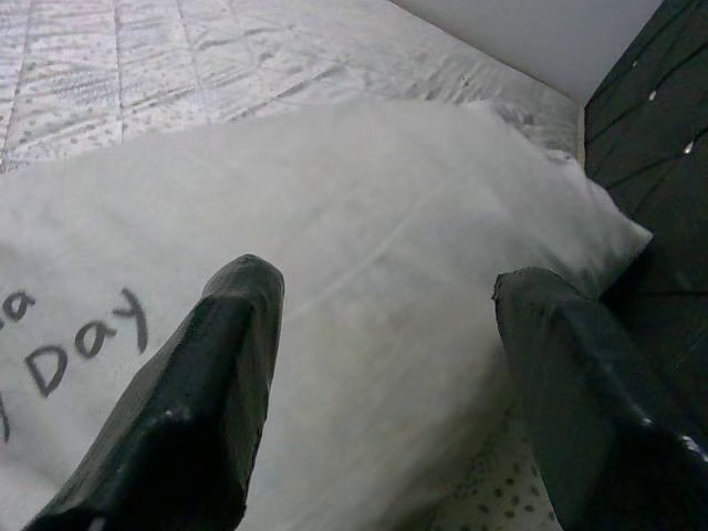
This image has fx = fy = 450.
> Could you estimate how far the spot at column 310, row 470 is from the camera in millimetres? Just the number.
181
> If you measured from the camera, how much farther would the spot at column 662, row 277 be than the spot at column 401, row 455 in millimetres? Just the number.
259
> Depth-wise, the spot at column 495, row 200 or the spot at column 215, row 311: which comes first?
spot at column 215, row 311
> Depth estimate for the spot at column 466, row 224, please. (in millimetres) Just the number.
299
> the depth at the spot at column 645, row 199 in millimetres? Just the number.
578
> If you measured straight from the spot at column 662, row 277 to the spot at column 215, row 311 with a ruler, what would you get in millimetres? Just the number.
511
